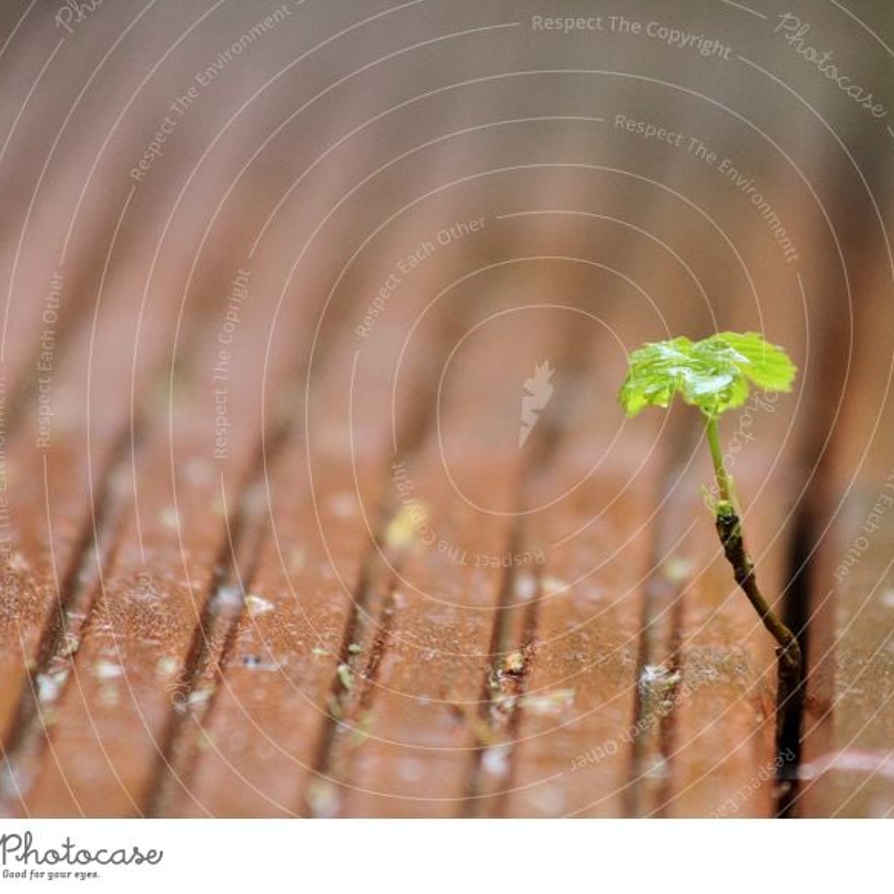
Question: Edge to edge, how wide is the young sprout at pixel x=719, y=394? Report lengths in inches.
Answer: 1.0 inches

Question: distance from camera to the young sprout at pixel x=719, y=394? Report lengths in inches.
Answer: 10.4 inches

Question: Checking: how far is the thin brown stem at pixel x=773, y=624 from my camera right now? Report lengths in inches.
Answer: 11.3 inches

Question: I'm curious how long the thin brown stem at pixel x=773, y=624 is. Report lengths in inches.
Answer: 1.8 inches

